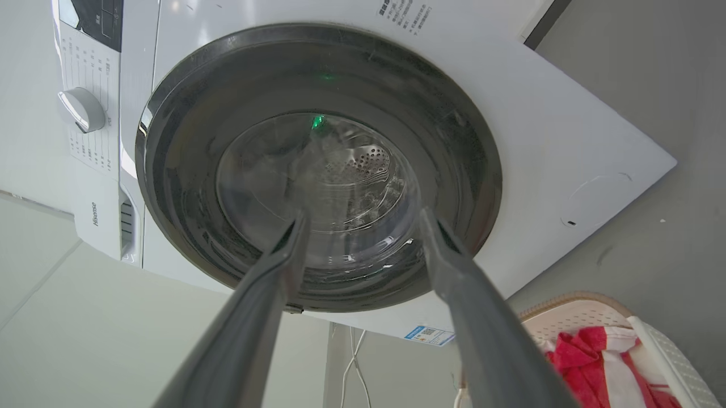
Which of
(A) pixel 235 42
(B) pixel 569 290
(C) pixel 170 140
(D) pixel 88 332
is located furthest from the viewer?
(D) pixel 88 332

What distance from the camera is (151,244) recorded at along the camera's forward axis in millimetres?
497

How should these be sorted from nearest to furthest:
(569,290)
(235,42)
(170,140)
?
1. (235,42)
2. (170,140)
3. (569,290)

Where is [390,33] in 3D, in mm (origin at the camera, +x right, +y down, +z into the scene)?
(33, -178, 299)

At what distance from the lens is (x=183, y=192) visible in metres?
0.397

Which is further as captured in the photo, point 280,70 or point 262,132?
point 262,132

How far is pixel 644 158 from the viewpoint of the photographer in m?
0.405

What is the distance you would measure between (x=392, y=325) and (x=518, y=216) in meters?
0.387

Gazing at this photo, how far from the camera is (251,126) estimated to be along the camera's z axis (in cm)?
34.2

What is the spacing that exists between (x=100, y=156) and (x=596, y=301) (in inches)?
28.45

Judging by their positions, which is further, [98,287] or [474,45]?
[98,287]

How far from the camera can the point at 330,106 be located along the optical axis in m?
0.320

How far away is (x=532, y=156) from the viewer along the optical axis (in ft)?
1.288

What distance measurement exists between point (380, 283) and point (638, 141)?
1.496ft

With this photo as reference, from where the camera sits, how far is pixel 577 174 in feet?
1.367

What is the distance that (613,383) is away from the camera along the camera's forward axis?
0.370m

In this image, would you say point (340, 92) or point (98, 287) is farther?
point (98, 287)

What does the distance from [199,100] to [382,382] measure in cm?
108.2

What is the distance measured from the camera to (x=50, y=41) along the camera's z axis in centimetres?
33.5

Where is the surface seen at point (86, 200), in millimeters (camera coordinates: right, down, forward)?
(-454, 3, 454)

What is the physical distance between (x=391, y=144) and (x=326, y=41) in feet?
0.489

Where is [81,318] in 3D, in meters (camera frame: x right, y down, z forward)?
(-0.929, 0.402, 0.898)

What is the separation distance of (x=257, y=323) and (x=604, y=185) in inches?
21.67
